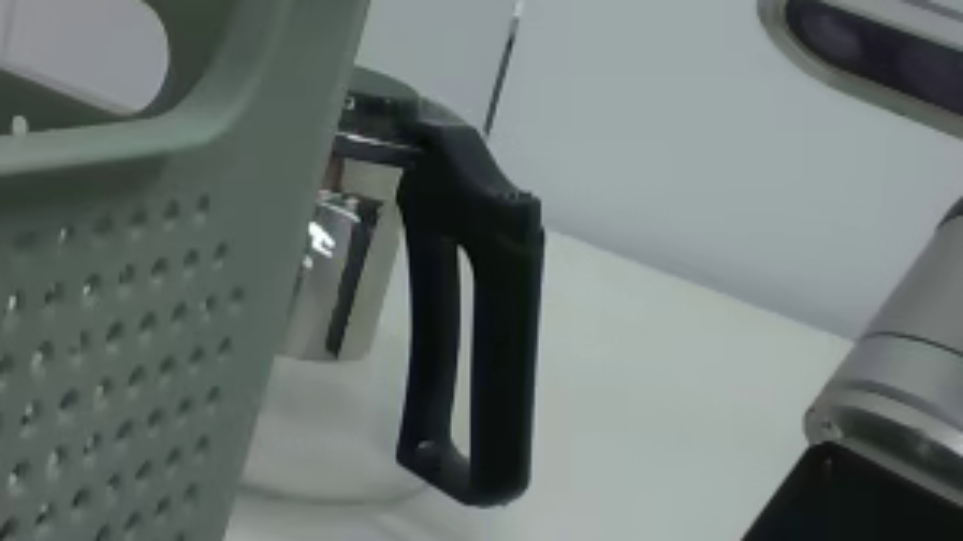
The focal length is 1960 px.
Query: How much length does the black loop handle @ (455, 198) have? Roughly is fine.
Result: around 0.11 m
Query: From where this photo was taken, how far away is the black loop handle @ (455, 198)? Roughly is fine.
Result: I'd say 0.56 m.
